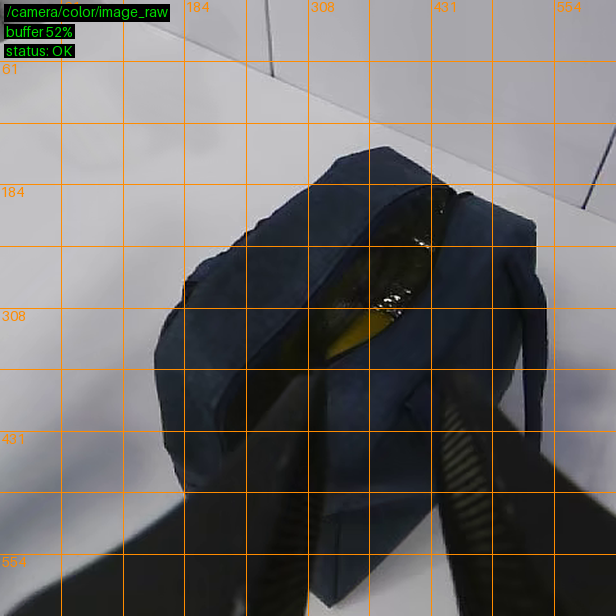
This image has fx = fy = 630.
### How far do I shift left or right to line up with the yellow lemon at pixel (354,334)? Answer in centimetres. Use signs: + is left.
1.0

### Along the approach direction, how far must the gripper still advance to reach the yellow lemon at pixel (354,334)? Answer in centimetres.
18.2

